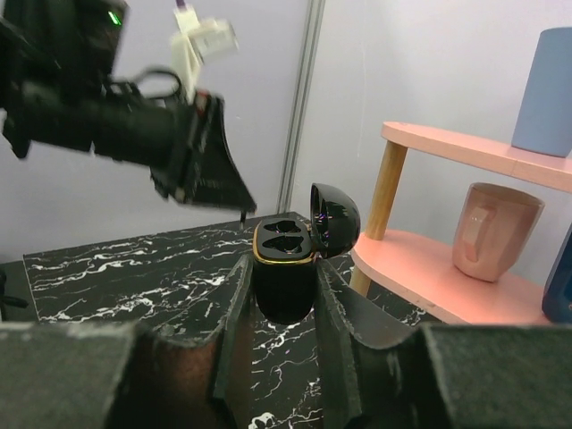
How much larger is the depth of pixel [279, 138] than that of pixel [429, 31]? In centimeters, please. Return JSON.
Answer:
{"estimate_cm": 31.3}
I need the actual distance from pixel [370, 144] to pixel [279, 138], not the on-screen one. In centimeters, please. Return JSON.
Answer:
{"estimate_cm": 28.3}
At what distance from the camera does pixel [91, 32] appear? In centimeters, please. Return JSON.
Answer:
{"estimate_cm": 22.6}
